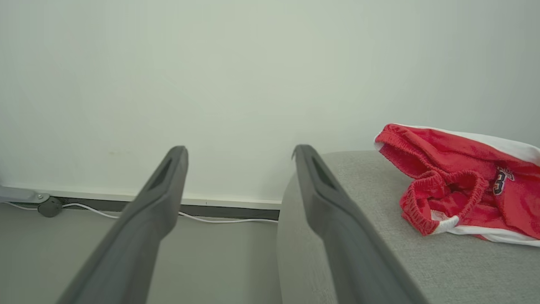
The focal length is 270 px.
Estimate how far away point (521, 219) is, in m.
0.285
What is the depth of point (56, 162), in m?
0.789
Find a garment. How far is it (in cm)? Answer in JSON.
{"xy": [475, 183], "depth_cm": 30.6}
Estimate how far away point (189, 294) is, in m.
0.569
